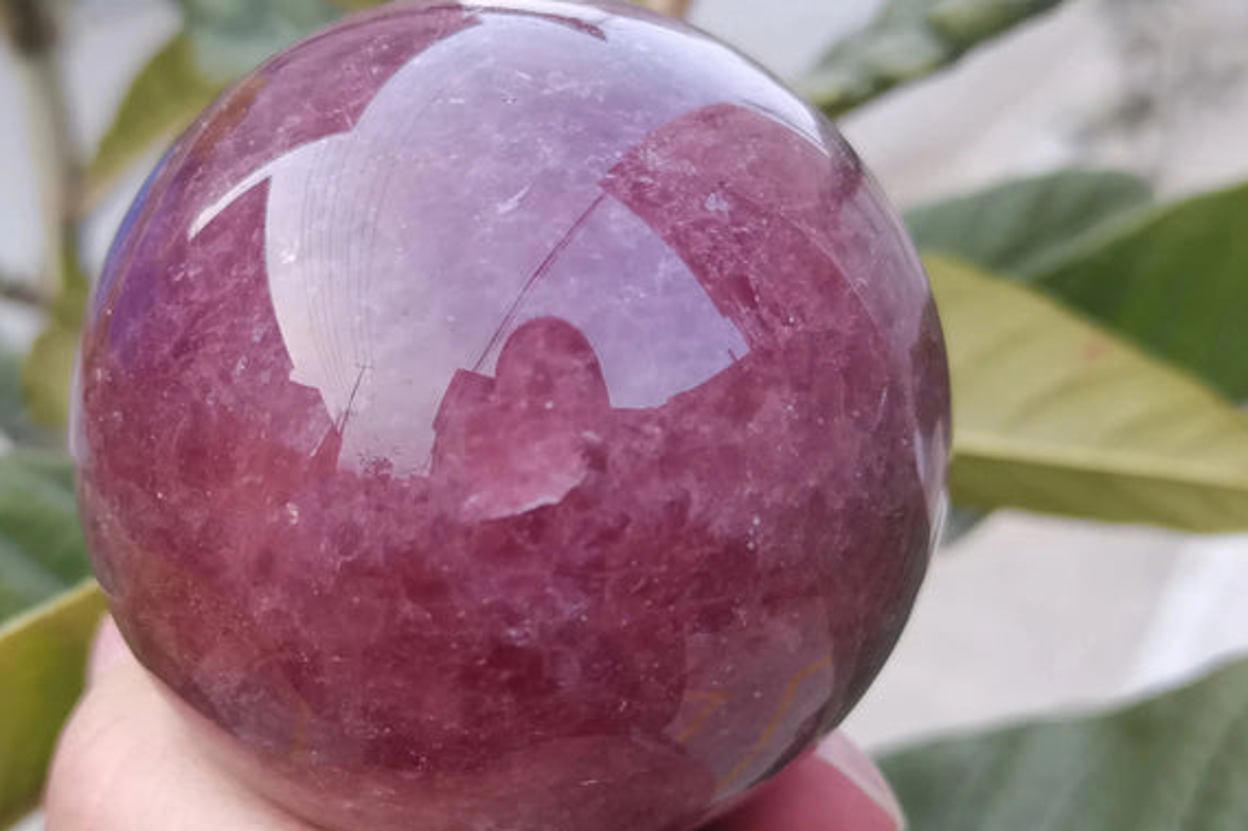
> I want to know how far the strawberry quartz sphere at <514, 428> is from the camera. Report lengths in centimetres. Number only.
23.9
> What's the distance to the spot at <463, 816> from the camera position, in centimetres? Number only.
25.4
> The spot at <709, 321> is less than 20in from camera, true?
Yes.
